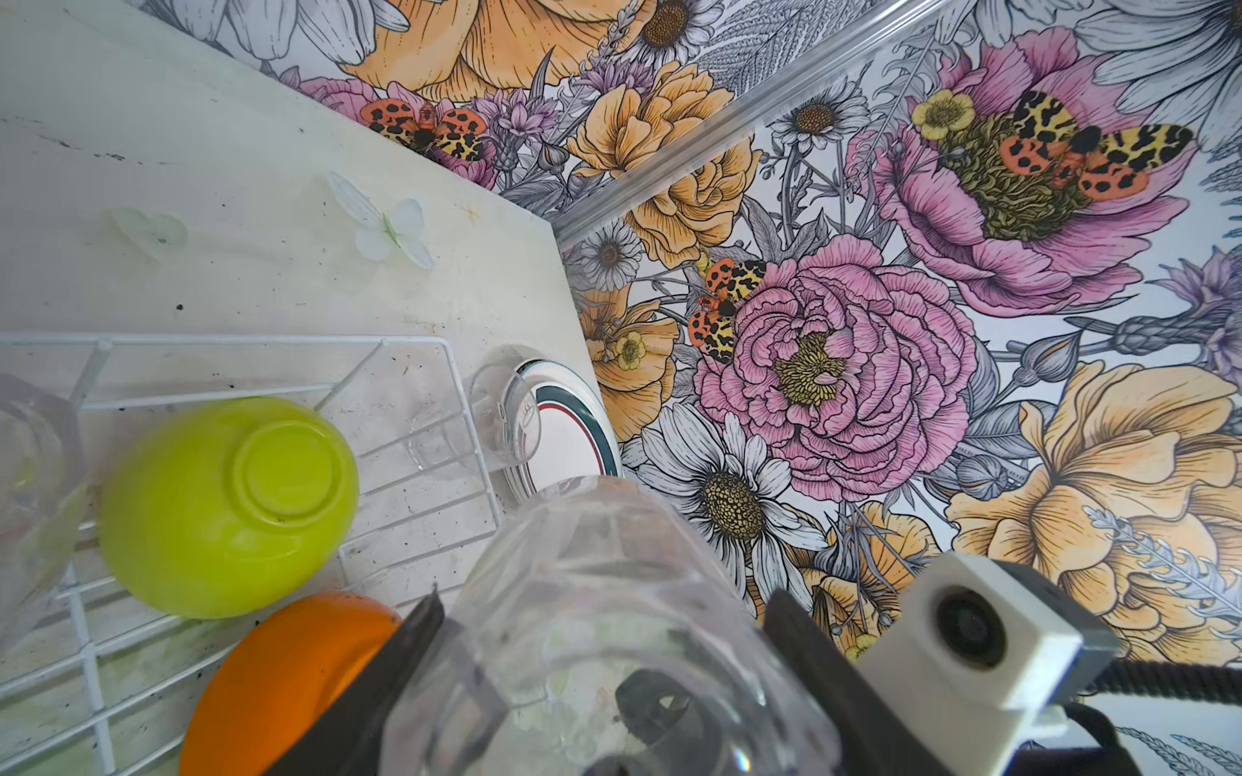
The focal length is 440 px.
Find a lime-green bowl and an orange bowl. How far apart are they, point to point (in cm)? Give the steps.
Lime-green bowl: at (230, 496), depth ≈ 20.2 cm
Orange bowl: at (299, 658), depth ≈ 21.5 cm
Gap in the image plane ≈ 8.1 cm
Depth gap = 21.5 - 20.2 = 1.3 cm
Distance = √(gap in the image plane² + depth gap²) = √(8.1² + 1.3²) = 8.2 cm
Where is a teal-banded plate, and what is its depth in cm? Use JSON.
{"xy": [579, 451], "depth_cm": 53.6}
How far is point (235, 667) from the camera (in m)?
0.214
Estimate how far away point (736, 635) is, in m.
0.075
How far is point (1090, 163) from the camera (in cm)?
49.4
